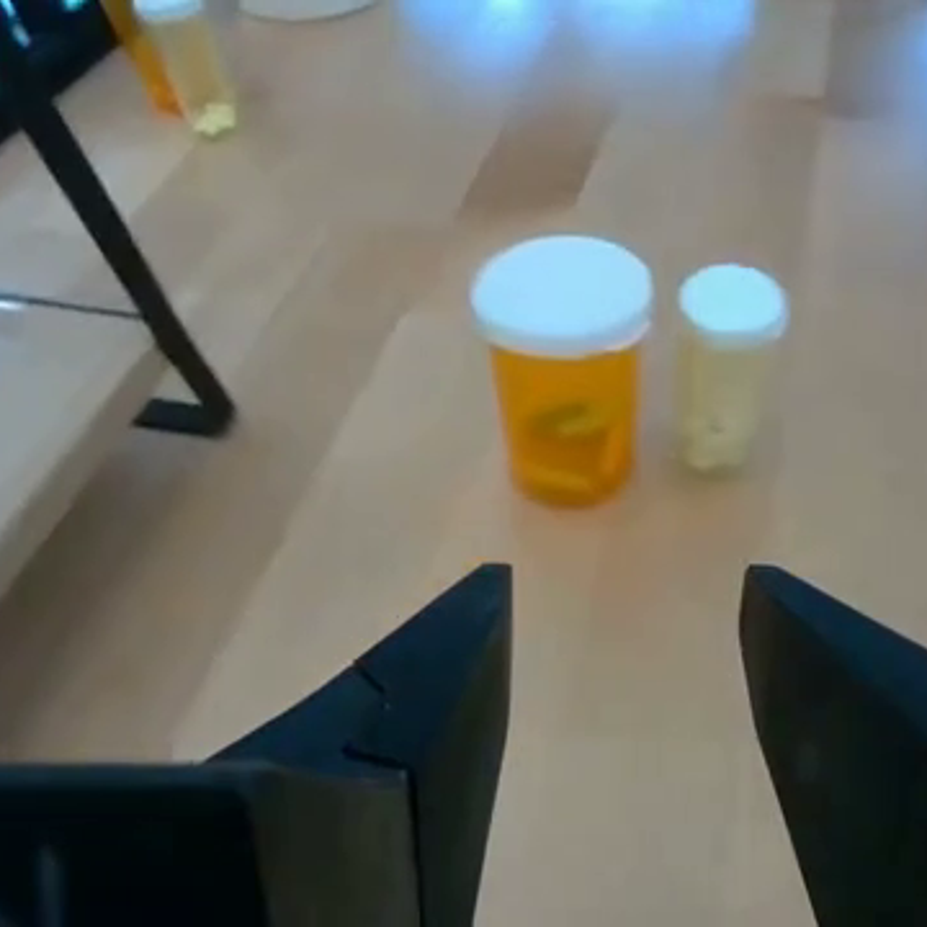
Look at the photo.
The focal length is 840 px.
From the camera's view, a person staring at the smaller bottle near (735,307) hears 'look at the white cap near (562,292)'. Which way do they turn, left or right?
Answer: Left
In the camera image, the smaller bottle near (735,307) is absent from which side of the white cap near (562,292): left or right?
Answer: Left
